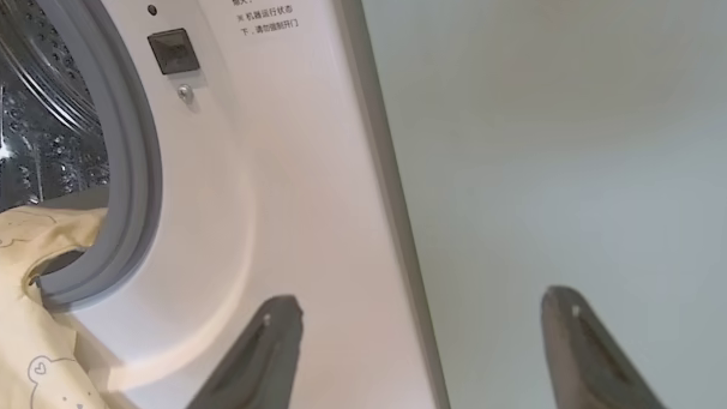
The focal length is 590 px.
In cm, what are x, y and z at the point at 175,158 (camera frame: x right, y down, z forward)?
(-11.3, -2.7, 37.2)

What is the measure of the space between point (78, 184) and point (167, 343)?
0.150m

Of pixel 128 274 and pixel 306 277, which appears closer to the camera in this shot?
pixel 306 277

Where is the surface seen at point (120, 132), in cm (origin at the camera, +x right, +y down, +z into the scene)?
(-14.3, -4.2, 36.6)

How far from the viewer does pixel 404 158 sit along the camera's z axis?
0.313 m

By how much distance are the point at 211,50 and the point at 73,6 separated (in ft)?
0.249

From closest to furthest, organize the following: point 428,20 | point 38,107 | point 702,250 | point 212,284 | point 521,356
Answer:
point 428,20 < point 702,250 < point 521,356 < point 212,284 < point 38,107

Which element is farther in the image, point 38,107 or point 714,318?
point 38,107

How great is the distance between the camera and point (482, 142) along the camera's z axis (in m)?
0.298

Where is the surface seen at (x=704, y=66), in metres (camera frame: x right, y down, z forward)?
(0.155, -0.063, 0.253)

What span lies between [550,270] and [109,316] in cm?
33.9

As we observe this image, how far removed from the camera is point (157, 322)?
0.461 meters

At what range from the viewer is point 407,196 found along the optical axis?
32.6 centimetres

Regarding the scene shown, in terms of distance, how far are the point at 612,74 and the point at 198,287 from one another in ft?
1.009

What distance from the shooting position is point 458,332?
1.232 feet

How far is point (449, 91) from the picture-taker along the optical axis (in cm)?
28.8

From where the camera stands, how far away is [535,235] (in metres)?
0.322

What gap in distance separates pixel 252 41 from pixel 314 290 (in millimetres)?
162

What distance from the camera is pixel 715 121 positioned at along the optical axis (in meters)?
0.265

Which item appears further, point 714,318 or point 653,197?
point 714,318

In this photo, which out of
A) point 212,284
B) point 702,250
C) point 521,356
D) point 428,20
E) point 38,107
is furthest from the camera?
point 38,107

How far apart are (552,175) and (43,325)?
0.388 m

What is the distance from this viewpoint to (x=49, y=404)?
0.458 meters
